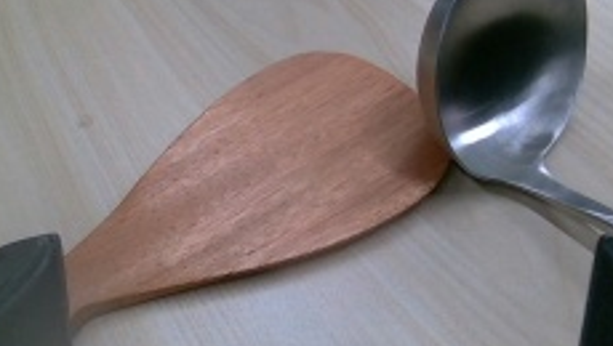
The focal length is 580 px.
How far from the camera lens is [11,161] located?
0.197 metres

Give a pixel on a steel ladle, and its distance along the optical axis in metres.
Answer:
(505, 49), 0.184 metres

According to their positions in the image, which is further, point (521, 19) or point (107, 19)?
point (107, 19)

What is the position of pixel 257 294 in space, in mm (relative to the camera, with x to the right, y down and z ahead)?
(-14, 35, 163)

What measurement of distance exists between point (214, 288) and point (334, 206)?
1.71 inches

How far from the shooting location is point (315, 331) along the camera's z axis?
0.512ft

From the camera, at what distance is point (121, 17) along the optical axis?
24.8cm

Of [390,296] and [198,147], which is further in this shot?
[198,147]

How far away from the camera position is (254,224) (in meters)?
0.171

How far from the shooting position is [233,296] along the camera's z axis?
162mm

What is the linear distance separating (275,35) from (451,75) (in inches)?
3.57

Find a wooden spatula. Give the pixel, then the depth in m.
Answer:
(270, 182), 0.181 m

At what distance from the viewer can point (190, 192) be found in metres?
0.179

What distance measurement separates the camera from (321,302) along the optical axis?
16.2 centimetres

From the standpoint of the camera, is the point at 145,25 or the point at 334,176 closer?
the point at 334,176

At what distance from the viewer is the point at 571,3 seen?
18.8cm

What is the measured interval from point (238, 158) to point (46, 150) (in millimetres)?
70

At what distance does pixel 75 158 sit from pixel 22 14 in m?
0.093

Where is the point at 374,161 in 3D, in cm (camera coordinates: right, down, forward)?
(2.1, -0.3, 18.6)
